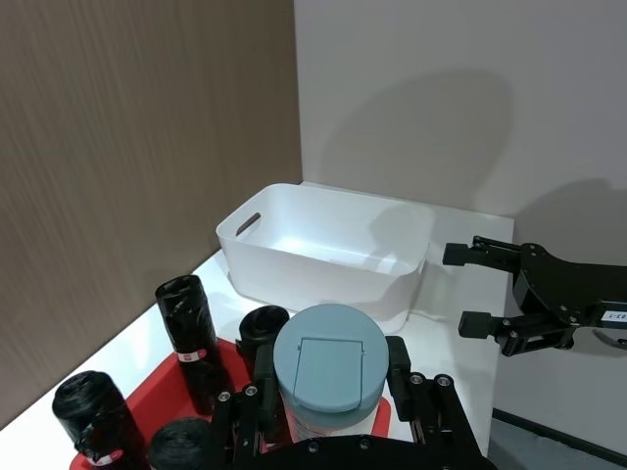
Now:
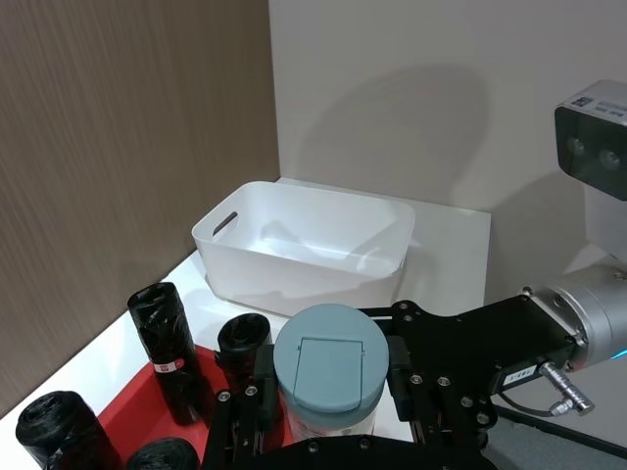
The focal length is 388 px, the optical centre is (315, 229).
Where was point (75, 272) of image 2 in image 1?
[107, 265]
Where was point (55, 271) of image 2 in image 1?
[88, 263]
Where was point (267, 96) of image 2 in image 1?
[292, 101]
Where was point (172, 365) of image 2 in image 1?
[195, 355]
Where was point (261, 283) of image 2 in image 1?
[281, 281]
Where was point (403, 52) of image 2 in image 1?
[426, 57]
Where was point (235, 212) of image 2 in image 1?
[258, 213]
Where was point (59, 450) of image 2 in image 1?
[90, 426]
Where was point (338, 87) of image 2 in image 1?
[361, 92]
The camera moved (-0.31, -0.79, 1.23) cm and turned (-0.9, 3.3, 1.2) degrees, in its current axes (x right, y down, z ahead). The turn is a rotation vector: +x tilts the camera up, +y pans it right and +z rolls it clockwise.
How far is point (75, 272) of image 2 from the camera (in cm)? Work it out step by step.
Same point in image 1: (107, 265)
Lens distortion: small
Without the rotation = (107, 265) rotated by (0.9, -3.3, -1.2) degrees = (78, 265)
Shift in y = 265 - 272 = -7 px, too small to triangulate
Estimated depth ≈ 48.9 cm
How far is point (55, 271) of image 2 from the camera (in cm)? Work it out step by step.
Same point in image 1: (88, 263)
Lens distortion: small
Without the rotation = (88, 263) rotated by (0.9, -3.3, -1.2) degrees = (58, 263)
Shift in y = 263 - 271 = -8 px, too small to triangulate
Estimated depth ≈ 46.2 cm
